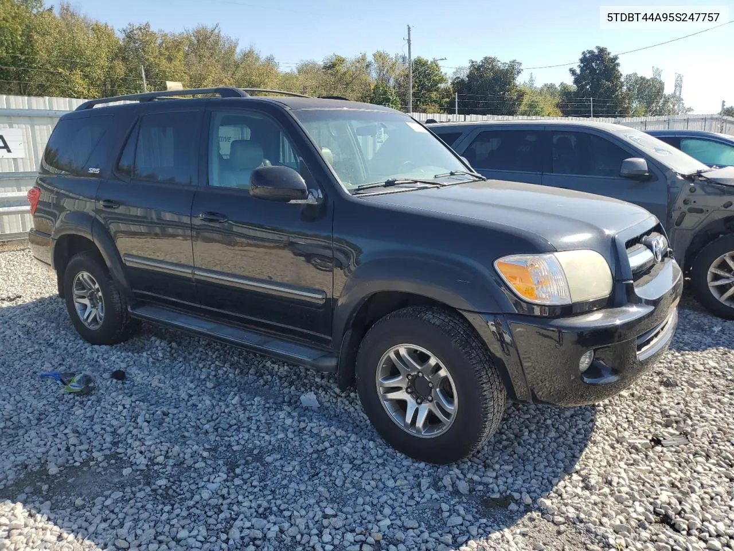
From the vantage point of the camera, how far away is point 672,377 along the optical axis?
4211 mm

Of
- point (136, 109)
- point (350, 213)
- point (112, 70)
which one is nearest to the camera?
point (350, 213)

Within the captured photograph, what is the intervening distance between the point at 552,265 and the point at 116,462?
2.58 m

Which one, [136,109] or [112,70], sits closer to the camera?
[136,109]

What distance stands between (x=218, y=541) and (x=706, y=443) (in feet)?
8.94

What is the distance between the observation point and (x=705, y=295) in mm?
5621

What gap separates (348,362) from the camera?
337cm

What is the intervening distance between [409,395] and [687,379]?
92.2 inches

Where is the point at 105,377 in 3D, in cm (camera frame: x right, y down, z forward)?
(-198, 77, 438)

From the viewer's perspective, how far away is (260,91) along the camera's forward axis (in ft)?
15.8

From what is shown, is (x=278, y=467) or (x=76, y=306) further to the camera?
(x=76, y=306)

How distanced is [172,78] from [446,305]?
4249 centimetres

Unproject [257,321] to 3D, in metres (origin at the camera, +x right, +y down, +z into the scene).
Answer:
(-0.72, 0.30, 3.81)

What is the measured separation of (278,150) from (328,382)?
5.55ft

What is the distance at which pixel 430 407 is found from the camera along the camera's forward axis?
3070 millimetres

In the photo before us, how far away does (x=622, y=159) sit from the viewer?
6.05m

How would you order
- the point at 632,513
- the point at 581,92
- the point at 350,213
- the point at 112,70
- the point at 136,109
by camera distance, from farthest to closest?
the point at 581,92 > the point at 112,70 > the point at 136,109 > the point at 350,213 > the point at 632,513

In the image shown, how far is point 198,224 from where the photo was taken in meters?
3.93

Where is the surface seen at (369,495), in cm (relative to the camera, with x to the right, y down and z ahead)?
(1, 111, 293)

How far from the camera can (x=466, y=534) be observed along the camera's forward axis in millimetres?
2631

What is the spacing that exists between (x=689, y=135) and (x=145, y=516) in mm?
8537

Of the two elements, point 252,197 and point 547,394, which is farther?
point 252,197

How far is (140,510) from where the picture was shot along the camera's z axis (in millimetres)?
2803
